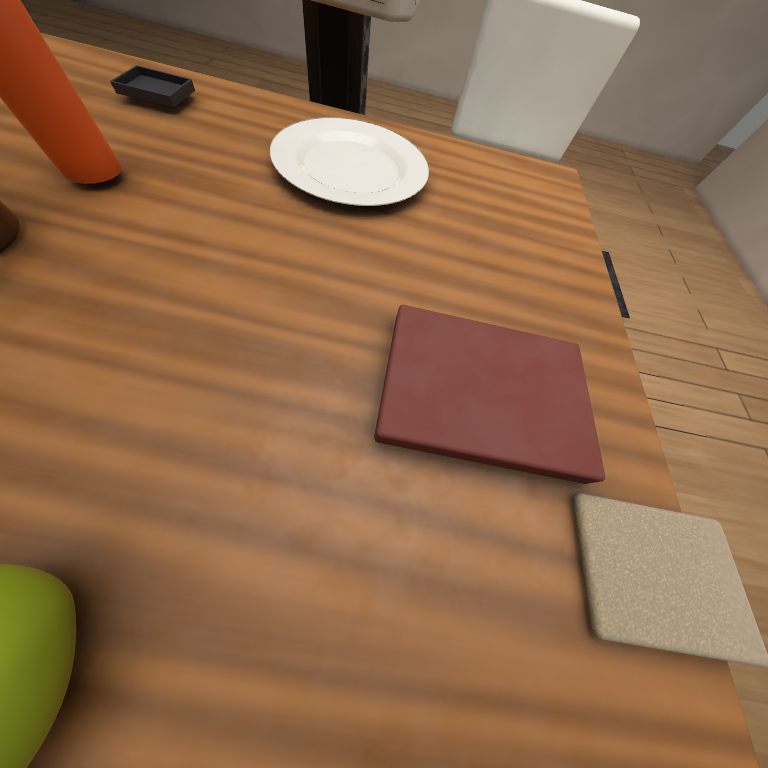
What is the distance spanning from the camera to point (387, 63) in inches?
94.81

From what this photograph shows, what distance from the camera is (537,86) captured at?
3.395 ft

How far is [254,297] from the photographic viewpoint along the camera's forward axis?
12.97 inches

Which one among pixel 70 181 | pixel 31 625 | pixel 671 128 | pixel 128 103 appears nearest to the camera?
pixel 31 625

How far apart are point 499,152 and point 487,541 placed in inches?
28.36

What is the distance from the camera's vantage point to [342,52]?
2.507 ft

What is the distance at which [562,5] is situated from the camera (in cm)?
87.8

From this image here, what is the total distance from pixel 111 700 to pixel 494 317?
47.0 centimetres

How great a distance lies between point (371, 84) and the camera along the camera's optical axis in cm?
245.1

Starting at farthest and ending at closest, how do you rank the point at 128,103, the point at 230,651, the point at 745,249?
the point at 745,249, the point at 128,103, the point at 230,651

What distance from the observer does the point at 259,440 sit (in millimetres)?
258

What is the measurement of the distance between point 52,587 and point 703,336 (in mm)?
2449

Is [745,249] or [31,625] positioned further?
[745,249]

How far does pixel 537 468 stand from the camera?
257 millimetres

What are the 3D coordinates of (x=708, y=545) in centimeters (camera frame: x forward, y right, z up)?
(25.9, 30.2, -15.0)

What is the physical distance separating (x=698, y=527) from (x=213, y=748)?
1.395 feet

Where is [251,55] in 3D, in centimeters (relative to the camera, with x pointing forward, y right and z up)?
(238.1, -113.2, 280.7)

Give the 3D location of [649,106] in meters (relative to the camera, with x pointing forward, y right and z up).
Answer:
(2.381, 2.269, 2.372)

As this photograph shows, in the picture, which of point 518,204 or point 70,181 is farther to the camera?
point 518,204

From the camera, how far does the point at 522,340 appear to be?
0.319 meters

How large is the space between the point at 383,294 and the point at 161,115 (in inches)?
20.43

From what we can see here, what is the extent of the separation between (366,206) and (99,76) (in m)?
0.559
